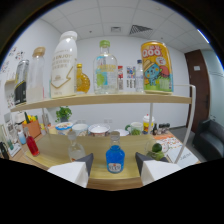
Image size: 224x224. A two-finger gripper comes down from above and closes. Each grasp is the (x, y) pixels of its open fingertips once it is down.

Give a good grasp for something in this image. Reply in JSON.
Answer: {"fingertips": [[106, 145], [123, 147]]}

